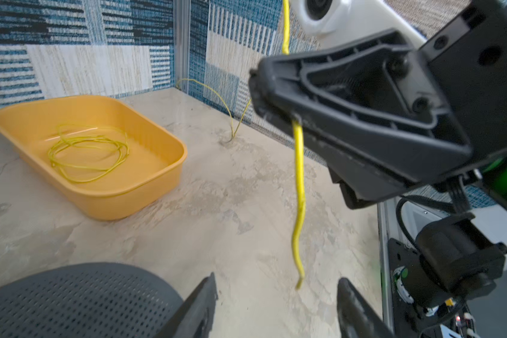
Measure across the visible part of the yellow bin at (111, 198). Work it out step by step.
Physical size ≈ 24.7 cm
Edge pixels: (43, 100), (157, 198)
Size in the image = √((157 - 43)² + (198 - 100)²) = 150 px
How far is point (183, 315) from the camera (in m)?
0.07
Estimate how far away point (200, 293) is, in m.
0.08
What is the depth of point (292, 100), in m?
0.06
